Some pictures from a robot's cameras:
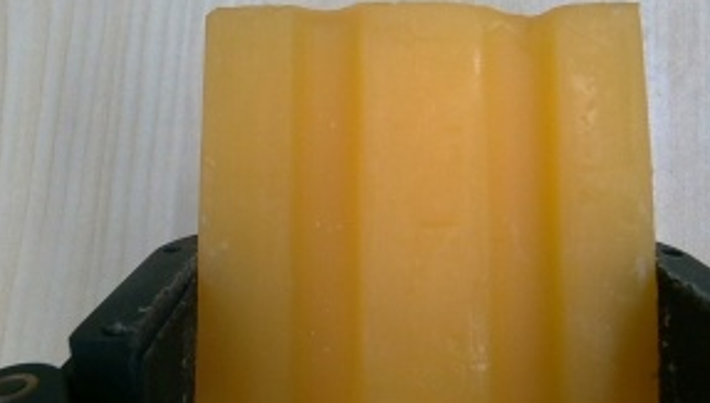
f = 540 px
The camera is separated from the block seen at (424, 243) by 0.07 m.
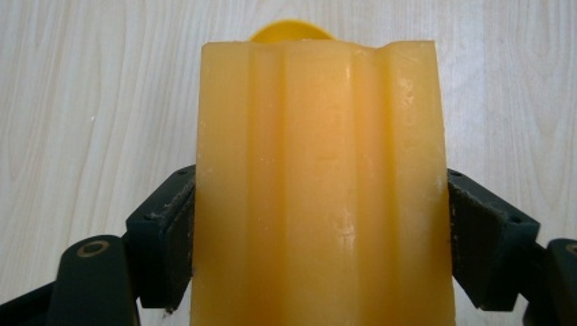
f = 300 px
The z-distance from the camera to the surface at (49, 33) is 0.22 m.
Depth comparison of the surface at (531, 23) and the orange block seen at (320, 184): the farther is the surface at (531, 23).
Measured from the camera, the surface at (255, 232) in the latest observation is 0.08 m away.
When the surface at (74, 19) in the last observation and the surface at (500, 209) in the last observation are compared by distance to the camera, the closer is the surface at (500, 209) in the last observation.
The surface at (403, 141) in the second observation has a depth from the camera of 0.08 m.
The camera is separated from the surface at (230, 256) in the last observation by 0.08 m.
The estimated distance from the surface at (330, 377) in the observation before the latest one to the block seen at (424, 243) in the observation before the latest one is 0.02 m.
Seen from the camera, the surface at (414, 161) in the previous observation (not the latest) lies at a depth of 0.08 m.
